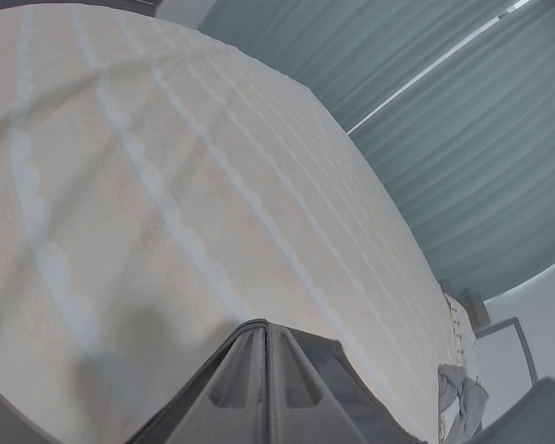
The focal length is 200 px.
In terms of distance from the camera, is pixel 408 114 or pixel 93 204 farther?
pixel 408 114

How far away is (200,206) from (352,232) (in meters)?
0.26

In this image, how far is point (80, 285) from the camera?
0.07 metres

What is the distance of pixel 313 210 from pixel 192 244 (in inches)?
7.01

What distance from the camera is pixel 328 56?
3.603 feet

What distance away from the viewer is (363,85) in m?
1.08

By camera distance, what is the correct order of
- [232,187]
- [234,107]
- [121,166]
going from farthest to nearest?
[234,107]
[232,187]
[121,166]

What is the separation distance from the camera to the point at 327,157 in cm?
44.7

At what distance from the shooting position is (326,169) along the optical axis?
392 millimetres

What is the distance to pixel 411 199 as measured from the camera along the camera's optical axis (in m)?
1.21

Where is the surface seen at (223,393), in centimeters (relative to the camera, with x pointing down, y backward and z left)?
(5.1, -4.8, 1.5)

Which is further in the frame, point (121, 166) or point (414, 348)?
point (414, 348)

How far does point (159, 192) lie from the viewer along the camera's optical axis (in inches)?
4.93

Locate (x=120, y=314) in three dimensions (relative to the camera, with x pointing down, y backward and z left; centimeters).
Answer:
(4.6, -7.7, 7.6)

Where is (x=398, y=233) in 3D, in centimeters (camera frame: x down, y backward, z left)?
(3.9, -65.6, -42.6)

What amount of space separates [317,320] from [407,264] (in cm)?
50.4

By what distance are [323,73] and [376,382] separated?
153.6cm

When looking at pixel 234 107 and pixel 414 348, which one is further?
pixel 414 348

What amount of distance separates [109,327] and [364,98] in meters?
1.48

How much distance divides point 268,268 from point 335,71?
57.12 inches

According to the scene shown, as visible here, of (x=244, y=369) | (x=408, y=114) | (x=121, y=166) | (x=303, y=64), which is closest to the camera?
(x=244, y=369)

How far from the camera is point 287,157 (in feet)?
0.96

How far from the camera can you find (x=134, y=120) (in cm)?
13.4
